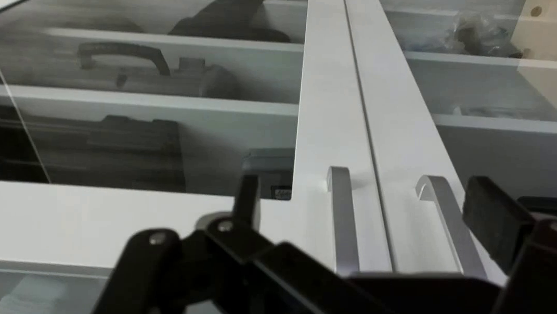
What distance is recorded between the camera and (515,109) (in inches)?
26.77

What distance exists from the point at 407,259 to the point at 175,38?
57.3cm

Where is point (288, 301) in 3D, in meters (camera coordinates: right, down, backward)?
(0.002, 0.032, -0.084)

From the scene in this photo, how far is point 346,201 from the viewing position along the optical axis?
0.235m

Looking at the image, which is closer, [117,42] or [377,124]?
[377,124]

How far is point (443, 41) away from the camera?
0.869m

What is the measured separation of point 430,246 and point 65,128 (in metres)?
0.463

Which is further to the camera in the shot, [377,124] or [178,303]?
[377,124]

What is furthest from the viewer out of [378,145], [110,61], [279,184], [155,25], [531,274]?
[155,25]

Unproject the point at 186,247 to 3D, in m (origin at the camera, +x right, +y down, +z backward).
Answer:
(-0.027, 0.027, -0.114)

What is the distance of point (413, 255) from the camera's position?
23.1 cm

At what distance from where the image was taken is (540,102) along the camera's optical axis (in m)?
0.668

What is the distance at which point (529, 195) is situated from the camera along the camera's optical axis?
0.524 metres

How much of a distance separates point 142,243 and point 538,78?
0.744 m

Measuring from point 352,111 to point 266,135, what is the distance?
0.168 m

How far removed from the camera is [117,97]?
506 millimetres

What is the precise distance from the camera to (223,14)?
2.750 feet

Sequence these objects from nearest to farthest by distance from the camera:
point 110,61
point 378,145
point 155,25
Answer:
point 378,145, point 110,61, point 155,25

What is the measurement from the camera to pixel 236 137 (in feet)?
1.685

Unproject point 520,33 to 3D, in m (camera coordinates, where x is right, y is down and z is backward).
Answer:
(0.553, -0.282, -0.849)

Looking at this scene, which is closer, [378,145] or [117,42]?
[378,145]

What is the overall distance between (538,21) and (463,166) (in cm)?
56.7

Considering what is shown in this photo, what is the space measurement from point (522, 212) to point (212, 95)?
527mm
